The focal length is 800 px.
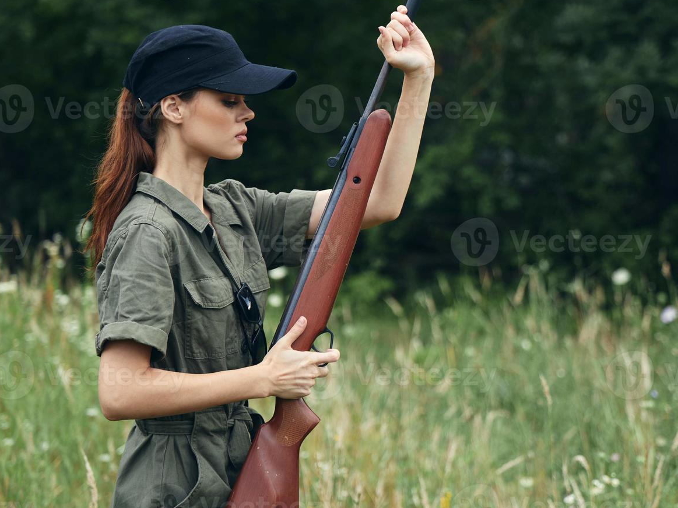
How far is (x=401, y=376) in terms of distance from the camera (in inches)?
200

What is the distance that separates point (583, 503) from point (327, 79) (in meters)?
6.41

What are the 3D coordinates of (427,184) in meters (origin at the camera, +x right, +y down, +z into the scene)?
(0.89, -0.70, 8.02)

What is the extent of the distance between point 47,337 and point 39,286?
1.22 meters

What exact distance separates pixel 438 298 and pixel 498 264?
741 mm

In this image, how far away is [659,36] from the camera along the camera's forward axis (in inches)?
278

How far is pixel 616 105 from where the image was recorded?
7433 mm

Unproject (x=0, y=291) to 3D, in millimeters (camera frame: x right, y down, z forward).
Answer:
(-2012, 224, 4831)

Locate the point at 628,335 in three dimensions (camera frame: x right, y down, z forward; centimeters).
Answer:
(193, 54, 529)

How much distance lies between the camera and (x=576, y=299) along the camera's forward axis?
306 inches

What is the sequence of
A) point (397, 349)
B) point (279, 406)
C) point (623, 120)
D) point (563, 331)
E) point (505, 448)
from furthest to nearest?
point (623, 120) → point (563, 331) → point (397, 349) → point (505, 448) → point (279, 406)

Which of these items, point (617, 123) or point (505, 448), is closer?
point (505, 448)

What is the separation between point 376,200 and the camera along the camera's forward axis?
87.6 inches

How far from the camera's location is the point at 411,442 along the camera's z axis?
12.7 feet

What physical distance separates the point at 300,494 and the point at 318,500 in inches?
10.4

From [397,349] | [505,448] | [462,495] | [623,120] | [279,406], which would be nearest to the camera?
[279,406]

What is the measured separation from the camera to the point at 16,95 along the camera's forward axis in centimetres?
919

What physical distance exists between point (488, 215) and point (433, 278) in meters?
1.01

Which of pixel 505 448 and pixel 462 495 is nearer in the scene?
pixel 462 495

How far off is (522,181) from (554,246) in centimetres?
92

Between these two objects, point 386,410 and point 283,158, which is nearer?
point 386,410

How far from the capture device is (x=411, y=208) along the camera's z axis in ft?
28.8

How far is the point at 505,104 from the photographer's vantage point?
27.4 feet
